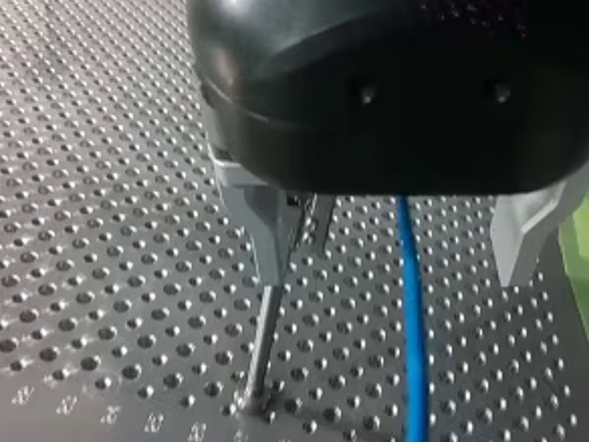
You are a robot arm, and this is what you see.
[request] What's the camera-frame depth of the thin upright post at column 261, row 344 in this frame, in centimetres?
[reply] 27.4 centimetres.
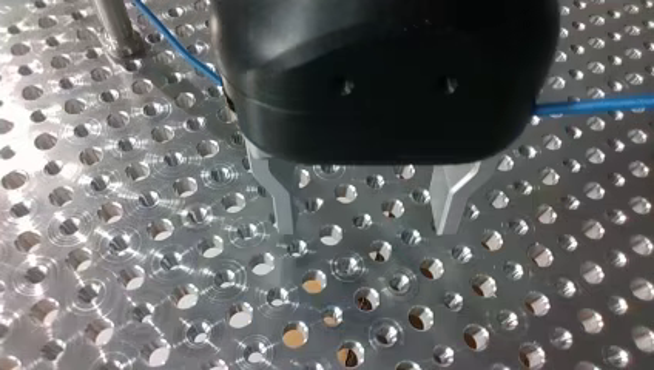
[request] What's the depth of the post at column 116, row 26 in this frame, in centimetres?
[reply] 20.5 centimetres.
